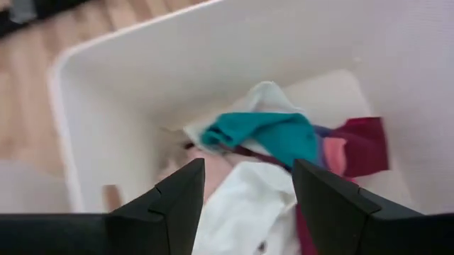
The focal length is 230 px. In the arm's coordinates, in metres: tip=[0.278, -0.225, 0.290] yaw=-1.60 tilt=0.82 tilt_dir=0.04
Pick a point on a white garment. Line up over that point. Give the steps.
White garment: at (244, 205)
Going straight down, the gripper lands at: (250, 208)
Gap right in the image ≈ -0.006 m
Gap up in the image ≈ 0.004 m
Image right, in the arm's axes = (cos(yaw), sin(yaw)) = (cos(-1.60), sin(-1.60)) = (-0.029, -1.000)
Image up, in the arm's axes = (-sin(yaw), cos(yaw)) = (1.000, -0.029)
Move = gap right * image right + gap up * image up = -0.006 * (-0.029, -1.000) + 0.004 * (1.000, -0.029) = (0.004, 0.006) m
Goal = tip + move = (0.278, -0.225) + (0.004, 0.006) = (0.282, -0.219) m
Distance to move = sqrt(0.004^2 + 0.006^2) = 0.007 m
Already lined up (within 0.02 m)? 0.007 < 0.02, so yes
